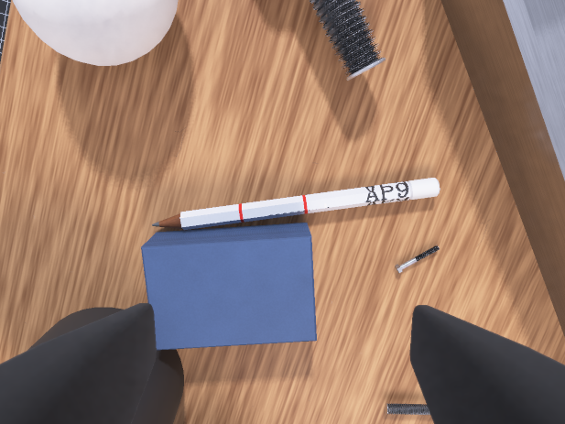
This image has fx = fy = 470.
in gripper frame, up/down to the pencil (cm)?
up: 1.1
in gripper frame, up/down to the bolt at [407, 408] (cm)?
down: 10.4
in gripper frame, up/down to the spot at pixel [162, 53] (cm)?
up: 8.5
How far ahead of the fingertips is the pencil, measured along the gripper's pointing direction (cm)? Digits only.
11.7
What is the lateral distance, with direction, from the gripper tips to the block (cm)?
left: 2.4
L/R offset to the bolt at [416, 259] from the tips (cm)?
right: 7.1
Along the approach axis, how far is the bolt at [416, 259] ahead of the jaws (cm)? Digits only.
12.3
